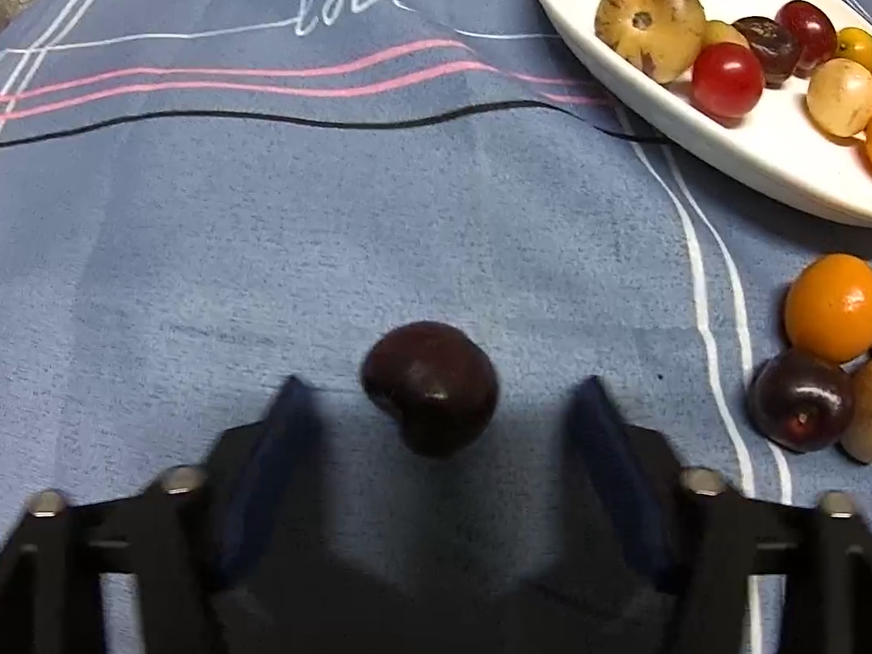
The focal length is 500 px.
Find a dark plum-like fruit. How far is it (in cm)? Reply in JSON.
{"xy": [430, 401], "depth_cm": 10.1}
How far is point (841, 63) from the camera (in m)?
0.159
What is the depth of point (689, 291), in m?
0.137
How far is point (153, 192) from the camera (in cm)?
15.0
